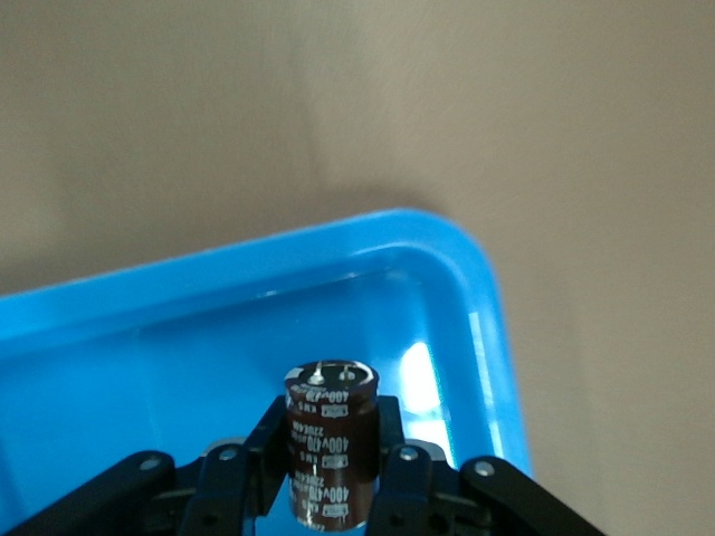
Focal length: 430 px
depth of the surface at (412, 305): 18.5 centimeters
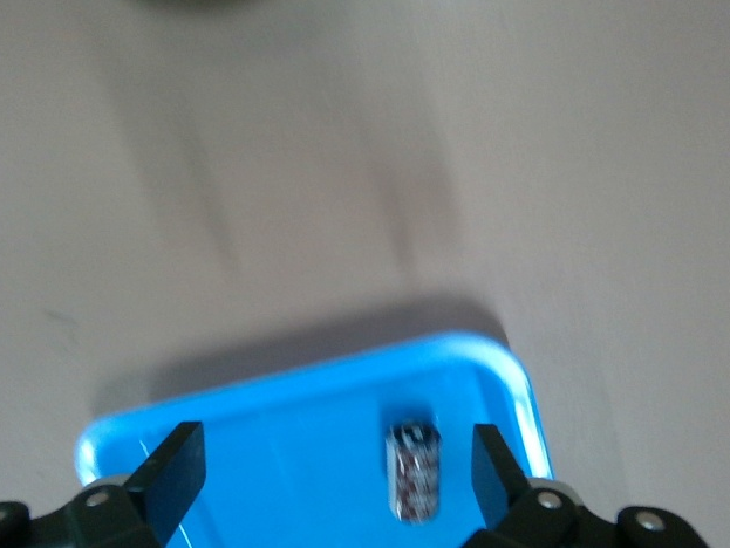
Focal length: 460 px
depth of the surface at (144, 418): 24.6 centimeters
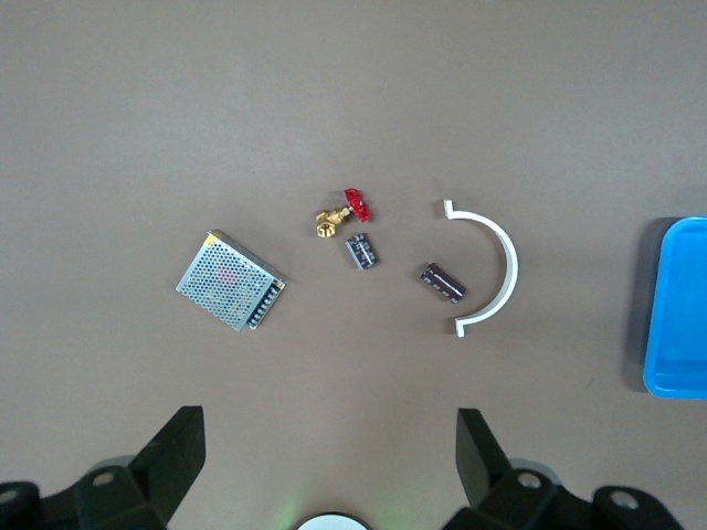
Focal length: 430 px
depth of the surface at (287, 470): 70.0 centimeters
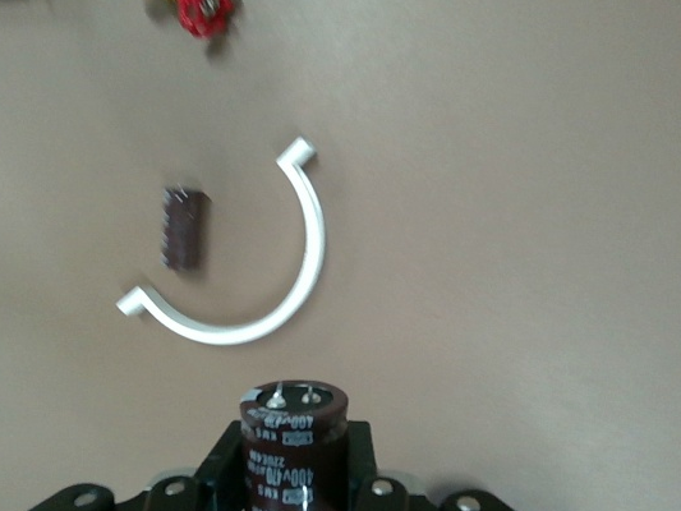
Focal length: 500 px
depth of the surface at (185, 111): 39.2 centimeters
